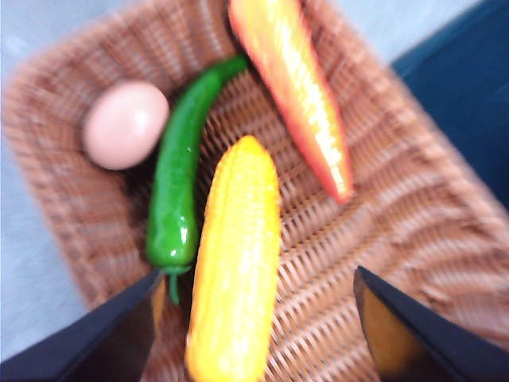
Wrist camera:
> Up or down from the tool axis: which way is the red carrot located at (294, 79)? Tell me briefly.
The gripper should go up.
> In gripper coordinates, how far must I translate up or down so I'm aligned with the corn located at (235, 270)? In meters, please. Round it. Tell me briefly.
Go 0.03 m down.
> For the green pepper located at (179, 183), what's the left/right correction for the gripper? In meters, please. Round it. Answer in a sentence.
Taken left-right from the claw, the green pepper located at (179, 183) is located 0.05 m to the left.
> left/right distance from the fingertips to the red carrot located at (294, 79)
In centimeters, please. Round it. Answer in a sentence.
The side-to-side move that centers the gripper on the red carrot located at (294, 79) is 2 cm to the right.
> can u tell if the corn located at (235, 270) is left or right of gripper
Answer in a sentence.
Relative to the gripper, the corn located at (235, 270) is on the left.
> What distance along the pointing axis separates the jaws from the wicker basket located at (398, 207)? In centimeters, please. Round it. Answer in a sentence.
The fingertips would draw even with the wicker basket located at (398, 207) after a forward move of 9 cm.
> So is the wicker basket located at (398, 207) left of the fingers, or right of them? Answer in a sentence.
The lateral correction needed for the wicker basket located at (398, 207) is to the right.
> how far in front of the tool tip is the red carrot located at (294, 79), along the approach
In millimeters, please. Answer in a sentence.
The gripper's remaining advance to be level with the red carrot located at (294, 79) is 116 mm.
